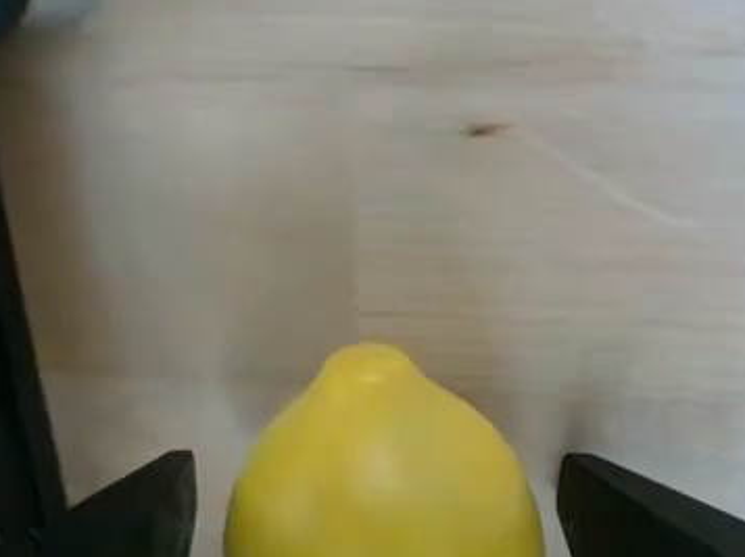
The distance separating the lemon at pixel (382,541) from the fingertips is 0.9 in.
